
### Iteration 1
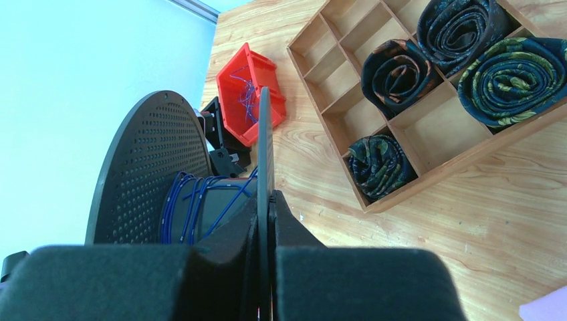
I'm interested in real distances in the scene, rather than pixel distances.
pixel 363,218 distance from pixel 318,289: 43.7 centimeters
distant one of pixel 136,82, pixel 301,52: pixel 136,82
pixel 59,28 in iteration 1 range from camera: 65.7 centimeters

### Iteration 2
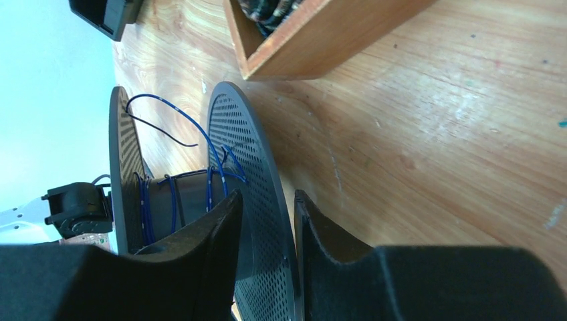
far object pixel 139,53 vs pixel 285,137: pixel 139,53
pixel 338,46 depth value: 12.2 centimeters
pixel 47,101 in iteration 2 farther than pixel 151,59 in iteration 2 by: 24.1 centimeters
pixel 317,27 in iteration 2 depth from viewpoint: 10.0 centimeters
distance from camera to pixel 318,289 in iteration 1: 3.0 centimeters
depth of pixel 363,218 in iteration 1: 44.3 centimeters
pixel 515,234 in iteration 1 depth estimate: 31.1 centimeters
